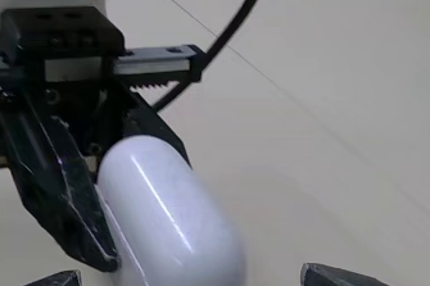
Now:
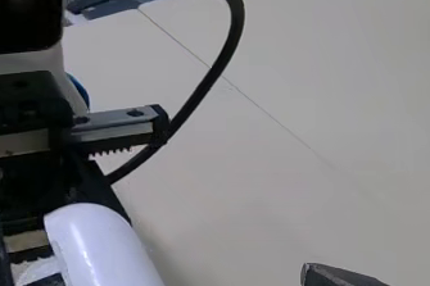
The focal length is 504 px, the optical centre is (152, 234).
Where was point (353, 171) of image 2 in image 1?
[357, 139]
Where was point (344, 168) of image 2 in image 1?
[349, 136]
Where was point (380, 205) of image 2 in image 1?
[382, 172]
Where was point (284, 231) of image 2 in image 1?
[289, 193]
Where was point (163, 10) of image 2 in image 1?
out of view
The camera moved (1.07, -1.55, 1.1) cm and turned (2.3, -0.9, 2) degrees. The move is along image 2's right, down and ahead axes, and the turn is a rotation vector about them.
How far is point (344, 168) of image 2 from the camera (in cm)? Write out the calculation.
Match in image 1: (349, 136)
Lens distortion: small
Without the rotation = (349, 136) rotated by (-2.3, 0.9, -2) degrees = (354, 149)
Parallax in y = 149 − 168 = -19 px
Pixels from centre = 149 − 234 = -85 px
Depth = (focal length × move down − pixels from centre × move ahead) ÷ parallax = (504 × (-1.55) − (-85) × 1.1) ÷ (-19) = (-781.2 − (-93.5)) ÷ (-19) = -687.7 ÷ (-19) = 36.2 cm
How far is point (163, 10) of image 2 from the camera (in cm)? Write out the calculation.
Match in image 1: out of view, so can't triangulate
Estimated depth ≈ 62.9 cm
